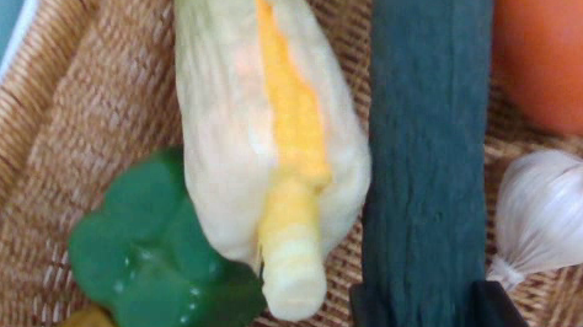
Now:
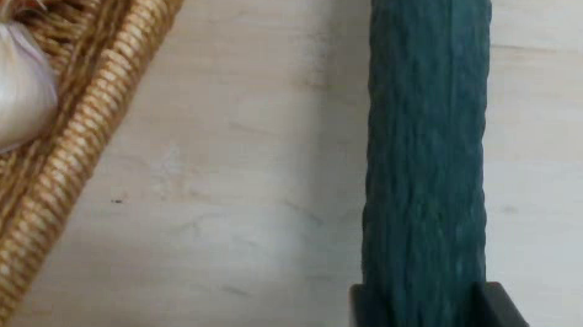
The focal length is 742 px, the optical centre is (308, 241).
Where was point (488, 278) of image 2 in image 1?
out of view
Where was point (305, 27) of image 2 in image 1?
out of view
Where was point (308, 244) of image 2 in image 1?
out of view
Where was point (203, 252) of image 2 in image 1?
out of view
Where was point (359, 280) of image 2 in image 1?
out of view
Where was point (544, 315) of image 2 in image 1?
out of view
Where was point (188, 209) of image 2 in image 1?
out of view
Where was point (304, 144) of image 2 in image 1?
out of view
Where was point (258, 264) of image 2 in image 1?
out of view
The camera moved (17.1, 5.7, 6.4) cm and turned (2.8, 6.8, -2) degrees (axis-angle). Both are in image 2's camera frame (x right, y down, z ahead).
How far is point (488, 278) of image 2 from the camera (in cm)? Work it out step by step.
Same point in image 1: out of view, so can't triangulate
Depth ~ 27.1 cm
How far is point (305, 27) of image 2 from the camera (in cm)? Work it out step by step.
Same point in image 1: out of view, so can't triangulate
Depth ~ 29.3 cm
